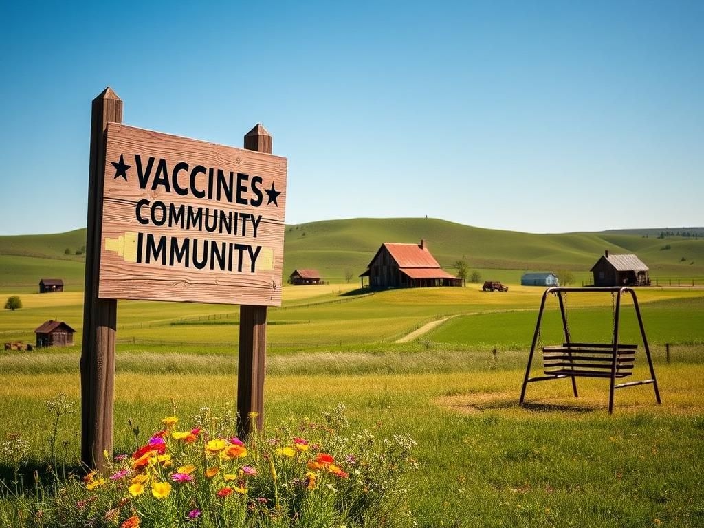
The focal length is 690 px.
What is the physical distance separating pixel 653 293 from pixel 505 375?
65394 millimetres

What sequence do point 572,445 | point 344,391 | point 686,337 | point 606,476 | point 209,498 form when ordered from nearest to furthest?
point 209,498
point 606,476
point 572,445
point 344,391
point 686,337

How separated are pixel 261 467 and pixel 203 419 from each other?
4.10 feet

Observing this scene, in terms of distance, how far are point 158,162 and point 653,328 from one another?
40.9 m

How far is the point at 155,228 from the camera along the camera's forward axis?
20.3 ft

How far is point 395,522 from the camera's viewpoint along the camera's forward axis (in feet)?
17.8

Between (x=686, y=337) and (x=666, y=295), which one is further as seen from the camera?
(x=666, y=295)

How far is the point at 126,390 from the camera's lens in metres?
15.8

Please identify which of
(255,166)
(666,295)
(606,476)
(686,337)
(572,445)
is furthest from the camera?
(666,295)

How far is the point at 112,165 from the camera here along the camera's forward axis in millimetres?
5949

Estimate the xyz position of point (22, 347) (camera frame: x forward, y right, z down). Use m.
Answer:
(43.03, -20.71, 5.25)

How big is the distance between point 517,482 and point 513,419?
3795mm

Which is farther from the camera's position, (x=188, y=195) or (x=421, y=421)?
(x=421, y=421)

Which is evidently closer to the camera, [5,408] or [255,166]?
[255,166]

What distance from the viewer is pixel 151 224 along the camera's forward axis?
6176 mm

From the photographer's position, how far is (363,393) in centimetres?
1497

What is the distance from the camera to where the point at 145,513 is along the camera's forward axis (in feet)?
14.1

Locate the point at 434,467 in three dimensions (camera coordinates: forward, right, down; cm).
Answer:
(853, 103, 253)

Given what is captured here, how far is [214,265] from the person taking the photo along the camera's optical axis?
6539 millimetres

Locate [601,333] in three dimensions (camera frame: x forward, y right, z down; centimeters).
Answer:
(3997, 1458, 407)

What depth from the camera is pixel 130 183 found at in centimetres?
604

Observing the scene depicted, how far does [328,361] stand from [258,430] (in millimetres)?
17970

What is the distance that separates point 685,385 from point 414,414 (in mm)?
8115
